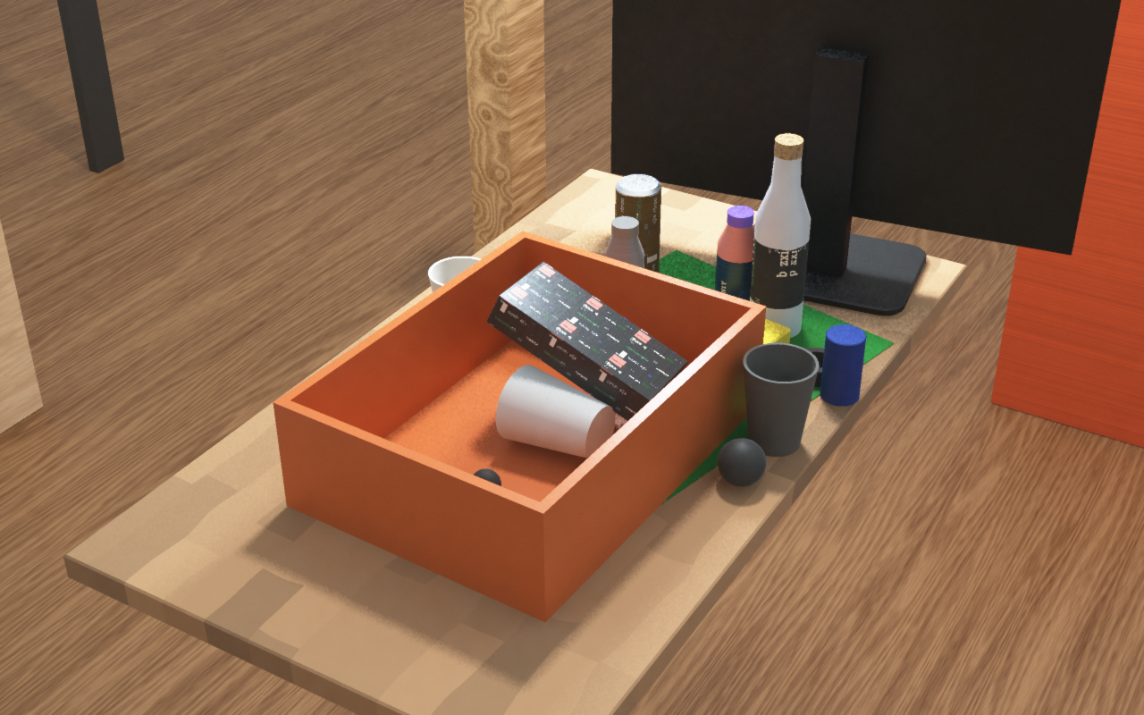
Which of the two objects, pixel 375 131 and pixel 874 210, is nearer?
pixel 874 210

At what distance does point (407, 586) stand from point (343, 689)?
130 millimetres

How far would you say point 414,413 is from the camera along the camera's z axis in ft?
5.224

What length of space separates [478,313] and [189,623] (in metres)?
0.468

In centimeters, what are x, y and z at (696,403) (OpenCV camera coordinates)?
(12.0, 4.4, 147.1)

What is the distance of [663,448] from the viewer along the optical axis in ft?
4.712

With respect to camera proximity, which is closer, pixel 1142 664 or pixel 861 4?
pixel 861 4

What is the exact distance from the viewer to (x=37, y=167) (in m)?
4.201

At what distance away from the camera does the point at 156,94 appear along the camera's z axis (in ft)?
15.186

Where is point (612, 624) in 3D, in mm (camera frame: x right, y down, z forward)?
(35, 232, 1331)

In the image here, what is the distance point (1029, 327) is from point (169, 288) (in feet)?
6.424

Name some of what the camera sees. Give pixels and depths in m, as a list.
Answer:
- cup [778,400]: 1.488 m
- bottle [782,239]: 1.653 m

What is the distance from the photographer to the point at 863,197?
1.786 m

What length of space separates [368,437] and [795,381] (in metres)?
0.416

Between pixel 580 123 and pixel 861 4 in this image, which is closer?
pixel 861 4

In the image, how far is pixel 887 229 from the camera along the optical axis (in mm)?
3877

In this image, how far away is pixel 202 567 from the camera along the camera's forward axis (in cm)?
139.8

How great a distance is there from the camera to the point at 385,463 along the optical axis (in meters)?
1.355
